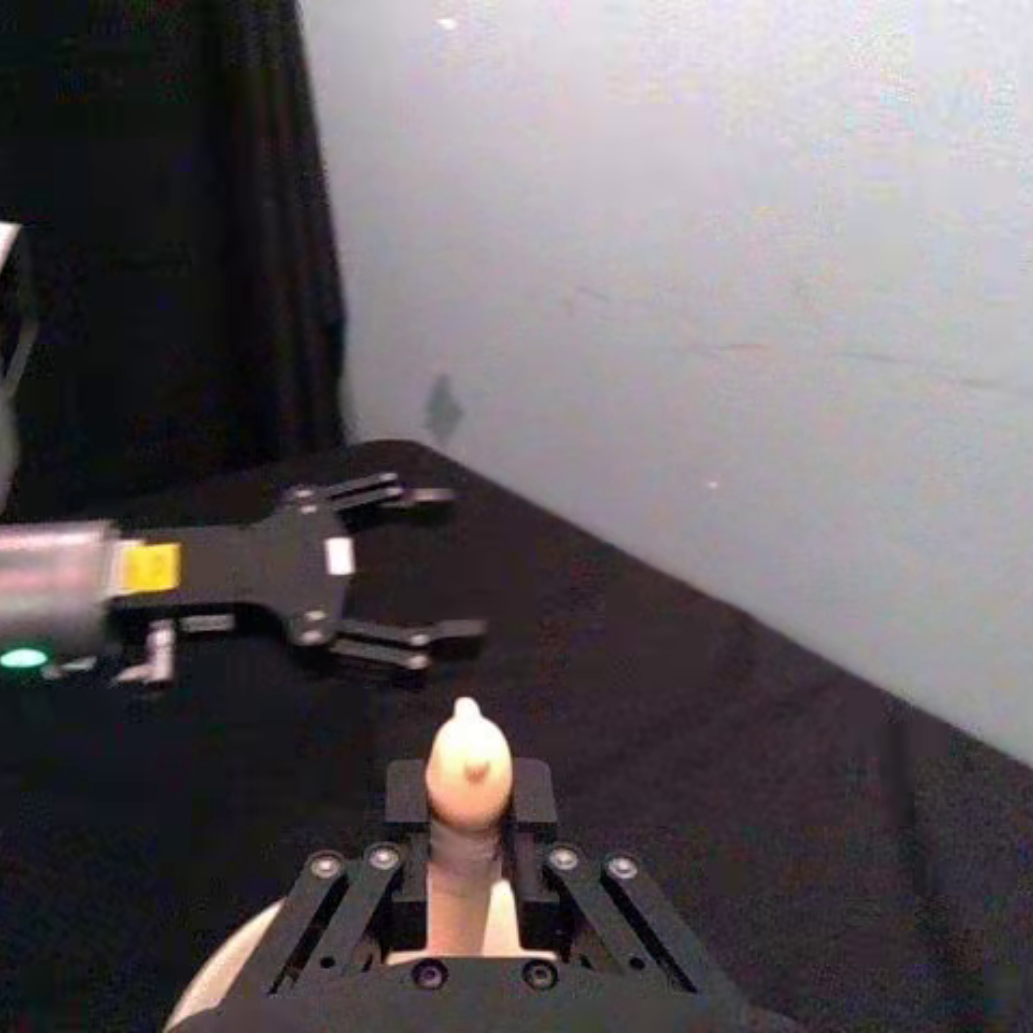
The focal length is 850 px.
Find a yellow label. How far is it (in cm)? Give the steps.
Location: (147, 564)
Edges: (120, 569), (178, 566)
Size in the image = sqrt((178 - 120)^2 + (569 - 566)^2) = 58 px
True size: about 2.3 cm
Distance = focal length * true size / size in the image = 850 * 2.3 / 58 = 33.7 cm
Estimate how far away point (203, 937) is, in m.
0.337
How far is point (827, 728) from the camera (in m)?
0.431
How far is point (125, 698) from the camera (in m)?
0.491
